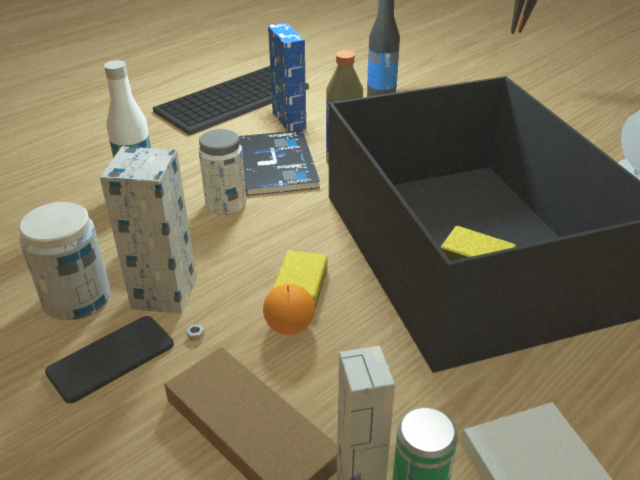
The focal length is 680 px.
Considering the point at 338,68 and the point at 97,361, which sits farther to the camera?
the point at 338,68

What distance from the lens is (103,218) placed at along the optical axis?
1083 millimetres

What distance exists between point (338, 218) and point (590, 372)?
43.6 centimetres

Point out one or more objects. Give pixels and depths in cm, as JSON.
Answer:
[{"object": "box", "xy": [250, 422], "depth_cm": 73.2}, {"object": "keyboard", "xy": [219, 102], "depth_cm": 136.6}]

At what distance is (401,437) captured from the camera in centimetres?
59.5

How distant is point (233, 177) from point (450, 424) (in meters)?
0.57

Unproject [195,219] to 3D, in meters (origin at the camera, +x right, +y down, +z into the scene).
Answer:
(-0.197, -0.032, 1.079)

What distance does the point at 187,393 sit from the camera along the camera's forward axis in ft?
2.50

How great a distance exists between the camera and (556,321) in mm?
841

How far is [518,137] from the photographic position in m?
1.09

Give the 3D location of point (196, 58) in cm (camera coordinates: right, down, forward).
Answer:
(-28.6, -42.1, 158.4)

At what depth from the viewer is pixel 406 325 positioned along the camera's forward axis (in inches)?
34.72

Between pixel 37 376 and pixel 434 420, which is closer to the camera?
pixel 434 420

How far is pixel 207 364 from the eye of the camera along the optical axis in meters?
0.80

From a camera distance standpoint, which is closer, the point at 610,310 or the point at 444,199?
the point at 610,310

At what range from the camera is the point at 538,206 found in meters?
1.07

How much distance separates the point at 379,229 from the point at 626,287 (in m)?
0.32

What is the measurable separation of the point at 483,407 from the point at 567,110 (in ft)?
2.62
